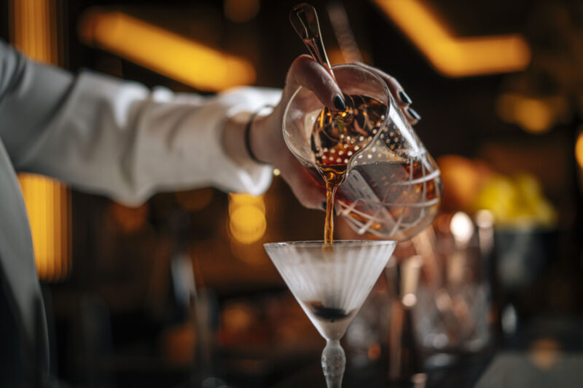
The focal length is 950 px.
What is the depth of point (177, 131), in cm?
99.5
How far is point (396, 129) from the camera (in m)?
0.701
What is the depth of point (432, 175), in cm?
74.2
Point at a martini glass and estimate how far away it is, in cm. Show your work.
Pixel: (331, 287)
Endpoints: (329, 244), (334, 386)
Span in pixels = sqrt((334 - 329)^2 + (386 - 244)^2) = 142 px
Real span ≈ 10.3 cm
Depth = focal length * real span / span in pixels = 950 * 10.3 / 142 = 68.9 cm
